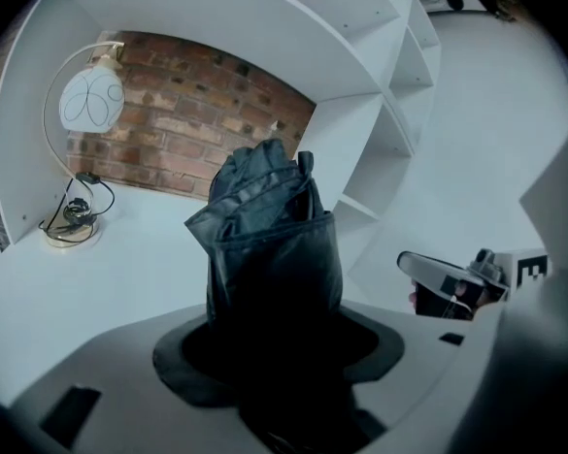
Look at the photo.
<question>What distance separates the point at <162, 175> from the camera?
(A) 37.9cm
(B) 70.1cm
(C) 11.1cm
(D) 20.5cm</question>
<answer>A</answer>
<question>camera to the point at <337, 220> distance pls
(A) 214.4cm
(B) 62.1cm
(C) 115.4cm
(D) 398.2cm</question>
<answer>B</answer>
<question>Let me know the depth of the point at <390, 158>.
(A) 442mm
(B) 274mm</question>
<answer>A</answer>
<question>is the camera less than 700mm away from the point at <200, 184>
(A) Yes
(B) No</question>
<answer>A</answer>
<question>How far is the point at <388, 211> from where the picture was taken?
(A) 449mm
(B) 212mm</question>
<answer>A</answer>
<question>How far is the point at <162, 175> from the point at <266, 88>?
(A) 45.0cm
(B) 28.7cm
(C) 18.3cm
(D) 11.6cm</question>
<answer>A</answer>
